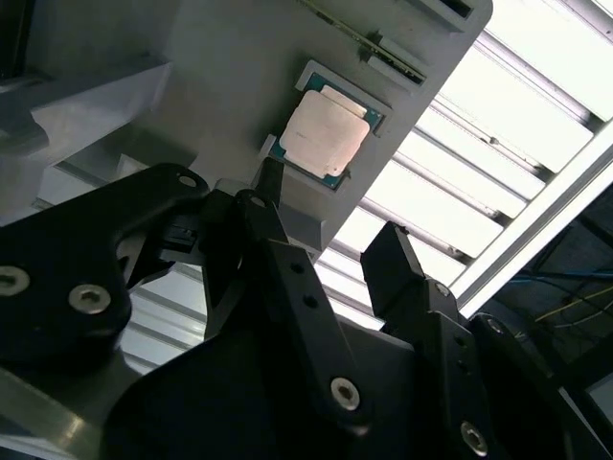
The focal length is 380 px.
**What's the 3D distance pixel [357, 197] to pixel [74, 180]? Give it in mm. Leave out the unit.**
195

**How far is the cpu near [324, 136] from me, looking through this camera? Give it in mm. Leave out the unit.**
220

**depth from camera for pixel [357, 197]
Give it in mm. Leave out the unit.**
256

